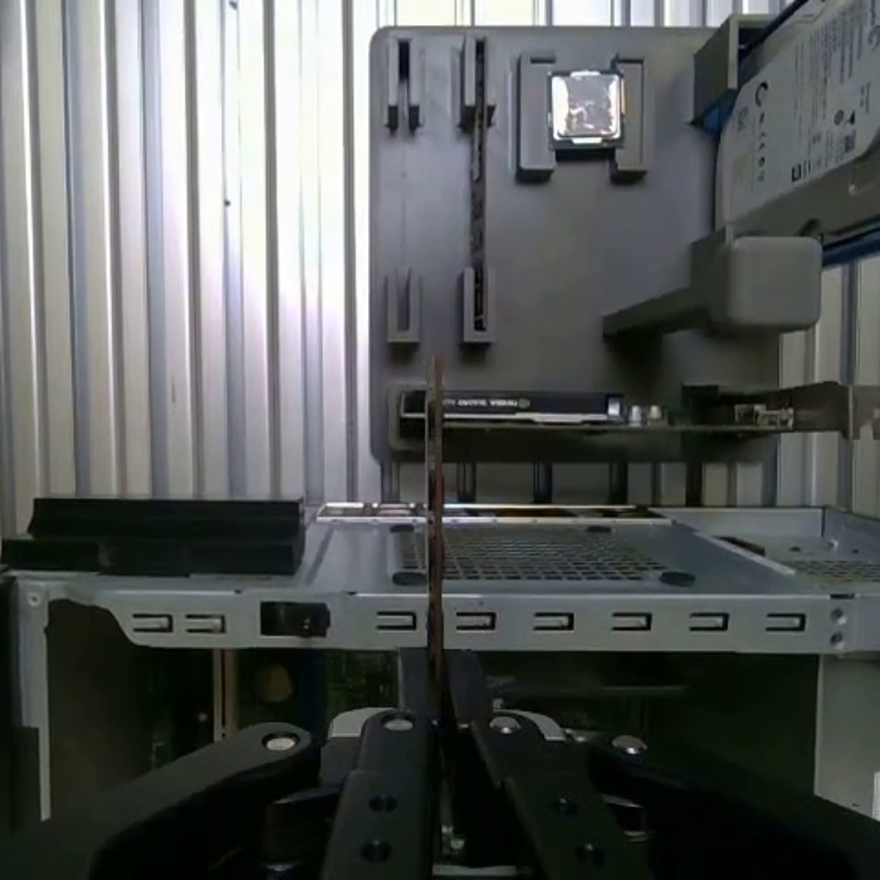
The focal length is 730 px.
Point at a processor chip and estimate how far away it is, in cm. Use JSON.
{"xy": [585, 96], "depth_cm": 34.3}
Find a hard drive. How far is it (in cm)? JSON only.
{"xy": [842, 151], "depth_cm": 26.3}
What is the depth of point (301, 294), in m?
0.366
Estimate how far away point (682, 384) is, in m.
0.364
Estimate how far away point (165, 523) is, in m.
0.232
